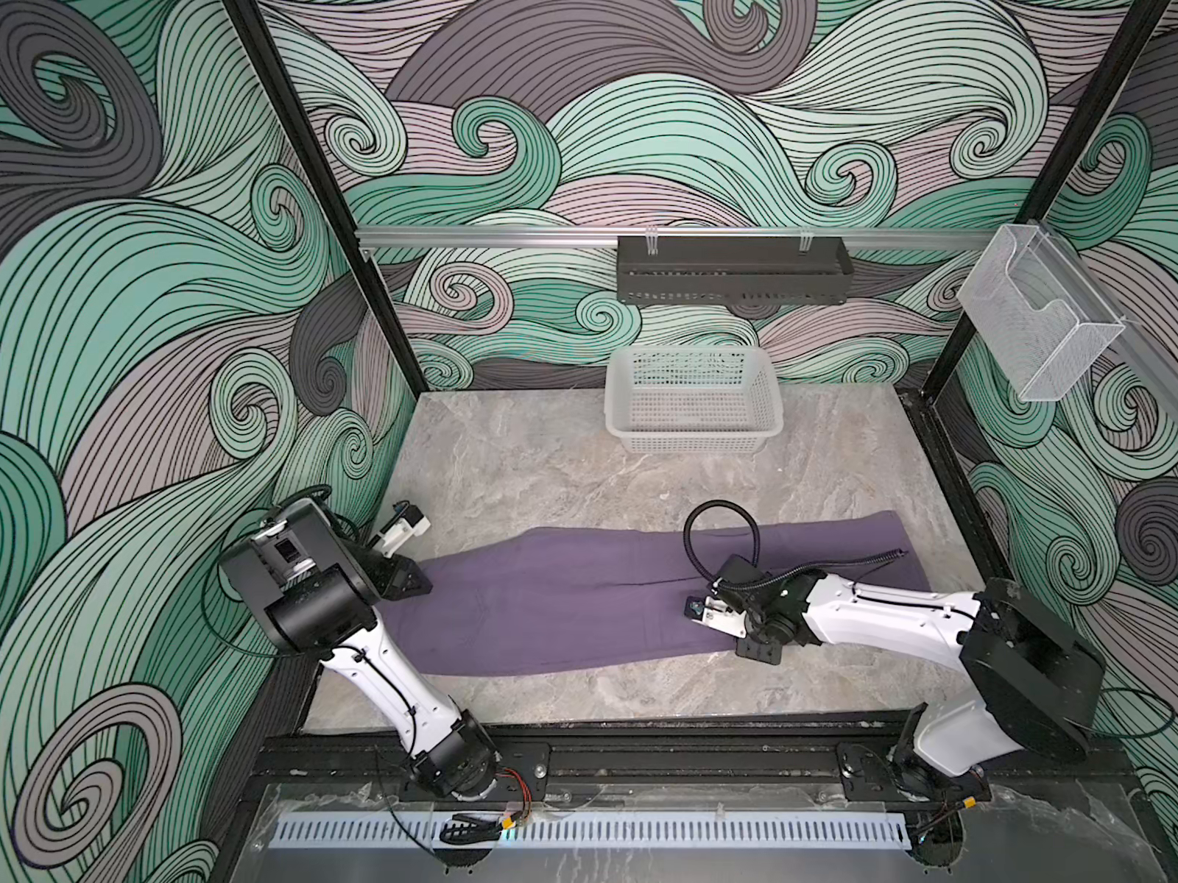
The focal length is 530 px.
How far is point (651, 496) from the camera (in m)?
1.056
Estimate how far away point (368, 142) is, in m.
0.862
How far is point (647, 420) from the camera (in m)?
1.170
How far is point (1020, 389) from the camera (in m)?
0.829
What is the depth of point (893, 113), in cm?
84.3
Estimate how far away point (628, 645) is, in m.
0.859
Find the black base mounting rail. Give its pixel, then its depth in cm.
(294, 772), 75.9 cm
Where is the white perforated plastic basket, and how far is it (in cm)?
(657, 399), 121.9 cm
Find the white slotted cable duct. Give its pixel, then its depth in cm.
(810, 837), 70.4 cm
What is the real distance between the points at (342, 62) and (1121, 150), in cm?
113.8
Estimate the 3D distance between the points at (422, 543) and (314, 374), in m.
0.345
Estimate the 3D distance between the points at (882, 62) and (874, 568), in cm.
72.9
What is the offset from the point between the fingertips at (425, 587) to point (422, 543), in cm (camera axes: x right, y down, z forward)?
-3.3, -6.3, 6.5
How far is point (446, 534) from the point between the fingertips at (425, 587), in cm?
11.2
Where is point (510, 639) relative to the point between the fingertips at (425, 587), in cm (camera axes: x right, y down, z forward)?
16.0, 7.0, -5.2
